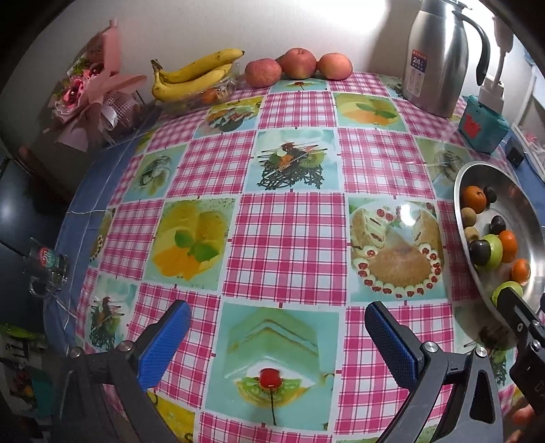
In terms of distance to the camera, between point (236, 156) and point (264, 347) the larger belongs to point (236, 156).
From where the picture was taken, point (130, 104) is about 324 mm away.
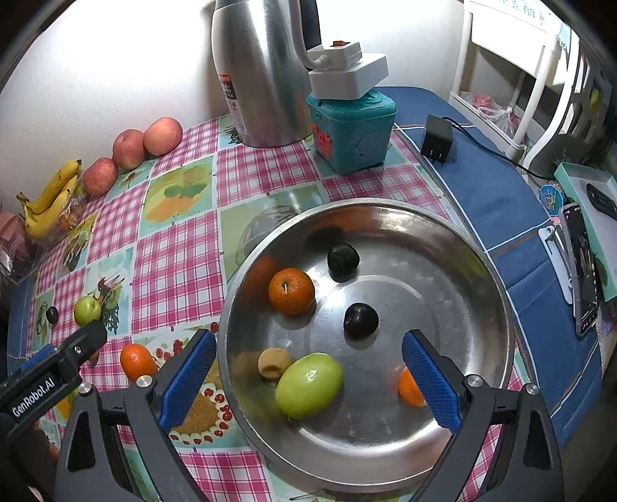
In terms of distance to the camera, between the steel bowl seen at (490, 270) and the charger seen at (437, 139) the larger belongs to the charger.
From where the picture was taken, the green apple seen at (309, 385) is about 137 mm away.
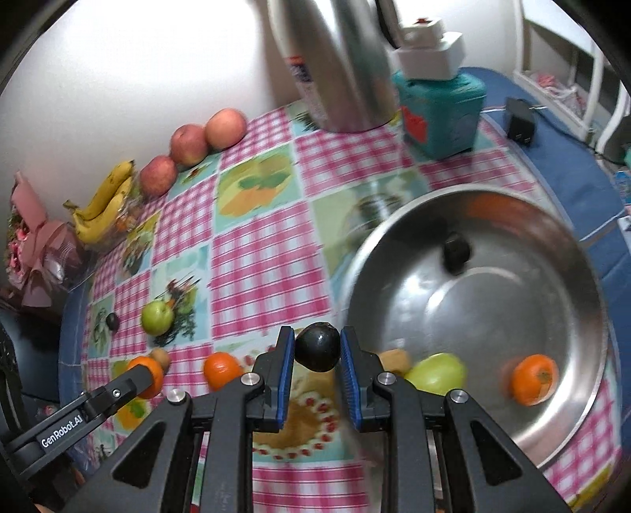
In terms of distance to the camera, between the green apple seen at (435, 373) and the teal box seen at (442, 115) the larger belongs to the teal box.
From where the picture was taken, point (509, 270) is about 153 mm away.
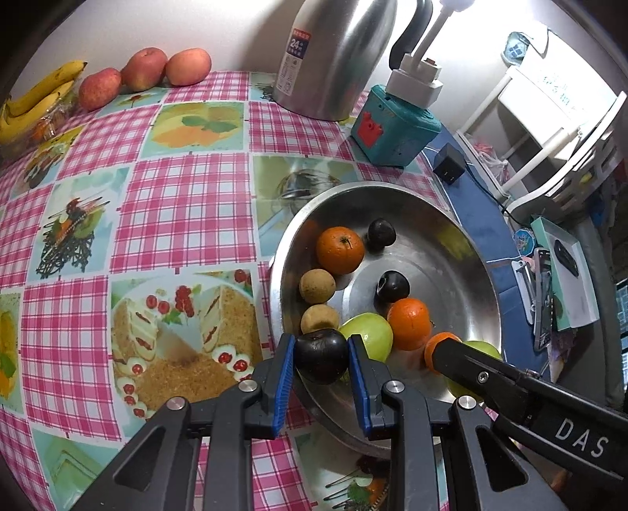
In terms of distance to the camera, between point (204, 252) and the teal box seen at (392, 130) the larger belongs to the teal box seen at (392, 130).
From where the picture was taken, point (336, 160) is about 248 mm away.
